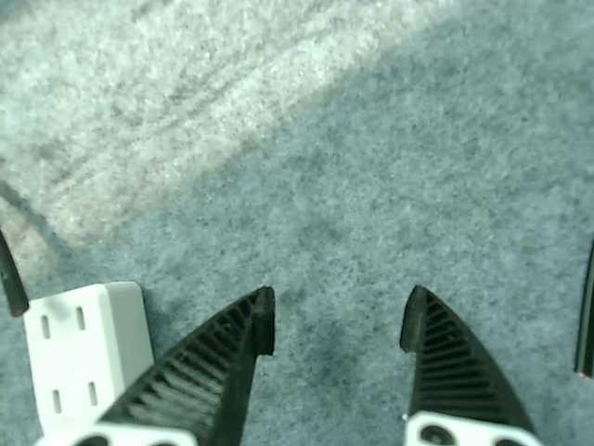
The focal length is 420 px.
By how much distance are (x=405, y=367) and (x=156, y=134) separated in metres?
0.11

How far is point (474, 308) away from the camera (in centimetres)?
12.9

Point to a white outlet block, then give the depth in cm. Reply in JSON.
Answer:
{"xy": [84, 357], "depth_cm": 12.1}

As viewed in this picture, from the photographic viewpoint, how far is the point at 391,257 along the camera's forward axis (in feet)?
0.43

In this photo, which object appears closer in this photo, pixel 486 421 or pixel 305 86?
pixel 486 421

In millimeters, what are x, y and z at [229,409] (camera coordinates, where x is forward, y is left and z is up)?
(83, 16, -37)

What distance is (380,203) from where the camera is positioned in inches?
5.28

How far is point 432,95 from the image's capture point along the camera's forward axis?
13.5 cm

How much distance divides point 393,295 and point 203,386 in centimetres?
6.9

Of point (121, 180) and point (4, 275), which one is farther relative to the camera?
point (121, 180)

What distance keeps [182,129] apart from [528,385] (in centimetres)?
13.7

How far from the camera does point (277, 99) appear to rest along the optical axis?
0.14m

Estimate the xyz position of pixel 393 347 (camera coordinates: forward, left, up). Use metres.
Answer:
(0.131, -0.026, -0.039)

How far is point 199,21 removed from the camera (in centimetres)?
14.3

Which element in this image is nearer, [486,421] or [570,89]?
[486,421]

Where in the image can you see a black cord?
(585,317)

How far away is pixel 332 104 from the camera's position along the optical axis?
13.7cm

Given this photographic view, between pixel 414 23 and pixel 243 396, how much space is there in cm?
12.2

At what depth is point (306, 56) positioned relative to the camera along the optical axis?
0.14m
